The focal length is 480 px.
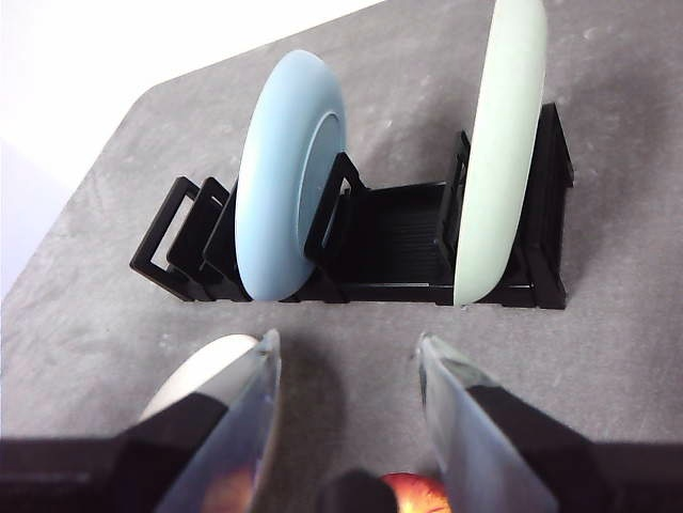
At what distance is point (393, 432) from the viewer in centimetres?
34.5

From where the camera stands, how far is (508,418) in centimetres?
8.7

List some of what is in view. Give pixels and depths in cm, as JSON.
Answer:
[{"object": "apple", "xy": [411, 491], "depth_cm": 25.6}, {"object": "rack", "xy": [395, 230], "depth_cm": 44.5}, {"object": "light blue plate", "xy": [289, 175], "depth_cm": 31.6}, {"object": "green plate", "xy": [497, 139], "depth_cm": 21.8}]

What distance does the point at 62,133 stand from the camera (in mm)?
950

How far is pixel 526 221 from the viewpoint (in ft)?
0.941

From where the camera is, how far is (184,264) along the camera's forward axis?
1.619 feet

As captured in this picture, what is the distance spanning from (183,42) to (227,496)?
37.61 inches

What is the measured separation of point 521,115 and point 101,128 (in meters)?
0.984

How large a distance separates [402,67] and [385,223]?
0.804 ft

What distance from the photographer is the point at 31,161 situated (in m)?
0.924

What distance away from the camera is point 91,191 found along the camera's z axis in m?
0.868

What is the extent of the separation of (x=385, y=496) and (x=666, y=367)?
26.0 cm

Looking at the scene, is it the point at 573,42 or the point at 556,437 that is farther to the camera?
the point at 573,42

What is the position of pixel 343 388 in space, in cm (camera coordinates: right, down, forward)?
(-0.6, 10.6, 38.4)

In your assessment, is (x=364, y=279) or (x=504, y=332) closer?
(x=504, y=332)

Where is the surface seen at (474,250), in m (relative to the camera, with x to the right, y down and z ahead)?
(0.063, -0.002, 0.244)

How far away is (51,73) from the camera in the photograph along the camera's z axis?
2.960ft

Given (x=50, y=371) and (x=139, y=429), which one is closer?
(x=139, y=429)
